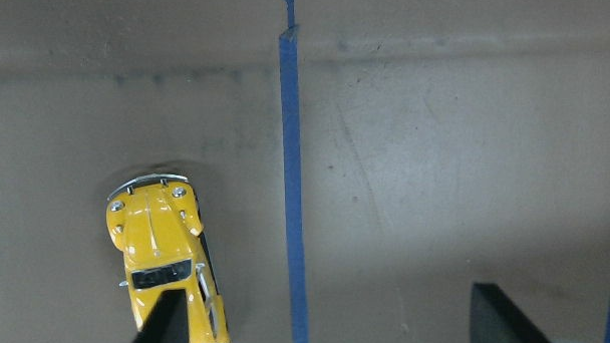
**Question:** In a straight line, how far is the car seen at (154, 223) from the fingertips (millimetres)? Just the number.
**Answer:** 122

